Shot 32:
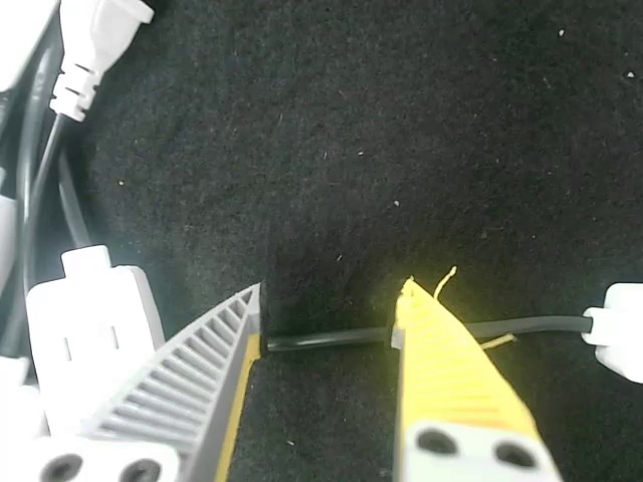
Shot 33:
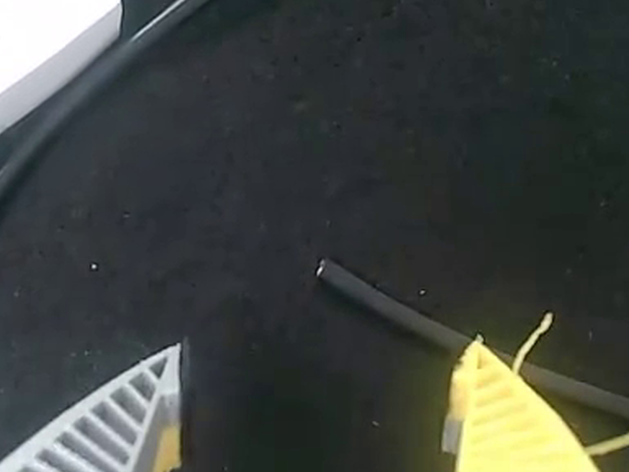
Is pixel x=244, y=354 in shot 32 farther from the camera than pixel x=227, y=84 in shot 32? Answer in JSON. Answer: {"estimate": false}
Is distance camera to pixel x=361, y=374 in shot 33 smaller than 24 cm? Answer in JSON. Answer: {"estimate": true}
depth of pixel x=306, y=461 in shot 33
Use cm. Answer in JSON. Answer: {"estimate_cm": 15.7}
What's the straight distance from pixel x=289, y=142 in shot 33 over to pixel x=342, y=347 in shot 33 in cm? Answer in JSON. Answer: {"estimate_cm": 4.8}
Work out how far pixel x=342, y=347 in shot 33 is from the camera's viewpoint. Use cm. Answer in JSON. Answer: {"estimate_cm": 16.4}
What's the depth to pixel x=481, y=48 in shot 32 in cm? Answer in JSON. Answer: {"estimate_cm": 14.3}
